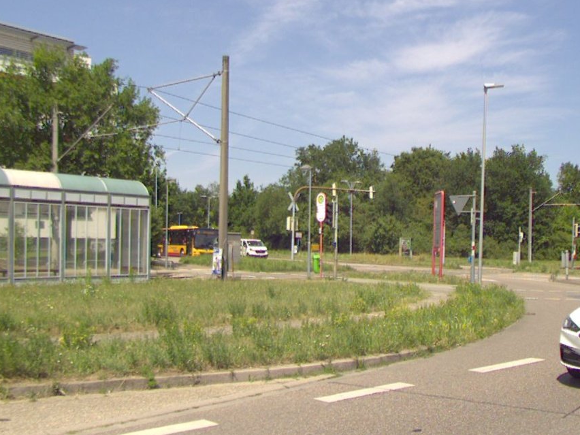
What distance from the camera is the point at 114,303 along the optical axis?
13.2 meters

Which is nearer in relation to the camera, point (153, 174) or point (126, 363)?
point (126, 363)

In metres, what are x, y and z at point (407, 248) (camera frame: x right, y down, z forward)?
(12.22, 3.15, 70.22)

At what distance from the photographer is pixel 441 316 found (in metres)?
11.8

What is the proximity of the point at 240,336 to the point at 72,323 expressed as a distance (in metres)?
2.78

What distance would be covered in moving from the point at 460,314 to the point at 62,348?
26.6 feet

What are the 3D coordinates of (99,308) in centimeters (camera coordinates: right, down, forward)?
(-358, 164, 1264)

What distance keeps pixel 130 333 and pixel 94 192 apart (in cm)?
884

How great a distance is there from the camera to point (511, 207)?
259 ft

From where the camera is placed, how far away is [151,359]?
7.84 meters

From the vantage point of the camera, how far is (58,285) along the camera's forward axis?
16306mm

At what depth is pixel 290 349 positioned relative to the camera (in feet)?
29.5

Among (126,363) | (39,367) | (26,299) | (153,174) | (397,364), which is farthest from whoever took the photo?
(153,174)

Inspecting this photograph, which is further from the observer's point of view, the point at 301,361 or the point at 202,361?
the point at 301,361

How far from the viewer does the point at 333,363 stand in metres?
8.83

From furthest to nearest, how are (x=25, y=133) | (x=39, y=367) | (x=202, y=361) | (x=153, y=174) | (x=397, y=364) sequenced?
(x=153, y=174) → (x=25, y=133) → (x=397, y=364) → (x=202, y=361) → (x=39, y=367)

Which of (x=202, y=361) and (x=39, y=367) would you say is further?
(x=202, y=361)

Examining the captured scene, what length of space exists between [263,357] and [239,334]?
1589 mm

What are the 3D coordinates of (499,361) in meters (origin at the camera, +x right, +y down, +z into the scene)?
(2.99, 1.98, 9.54)

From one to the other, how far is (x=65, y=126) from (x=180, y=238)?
94.8 ft

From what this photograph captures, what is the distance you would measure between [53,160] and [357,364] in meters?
25.0

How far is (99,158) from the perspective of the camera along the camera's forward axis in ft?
103

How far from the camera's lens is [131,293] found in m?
15.6
